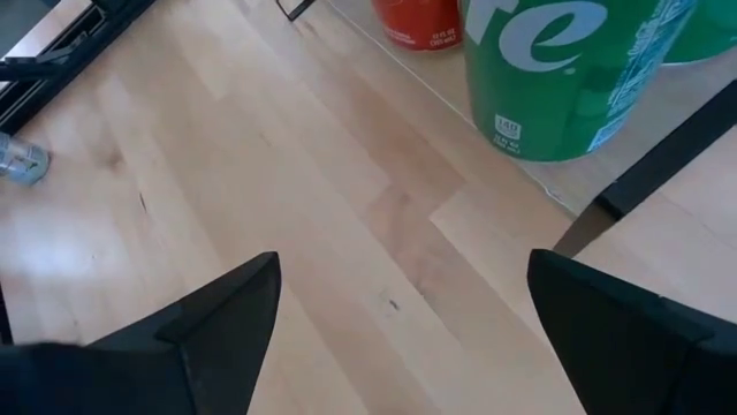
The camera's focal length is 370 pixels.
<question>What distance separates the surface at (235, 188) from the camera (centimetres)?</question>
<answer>The surface at (235, 188) sits about 41 centimetres away.</answer>
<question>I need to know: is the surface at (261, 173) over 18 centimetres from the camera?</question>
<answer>yes</answer>
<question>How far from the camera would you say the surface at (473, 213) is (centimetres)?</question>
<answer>Approximately 32 centimetres.</answer>
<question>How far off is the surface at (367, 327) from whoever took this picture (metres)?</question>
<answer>Around 0.32 metres.</answer>
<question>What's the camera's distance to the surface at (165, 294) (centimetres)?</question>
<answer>40 centimetres or so.</answer>
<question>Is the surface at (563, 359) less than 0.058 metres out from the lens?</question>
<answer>no</answer>
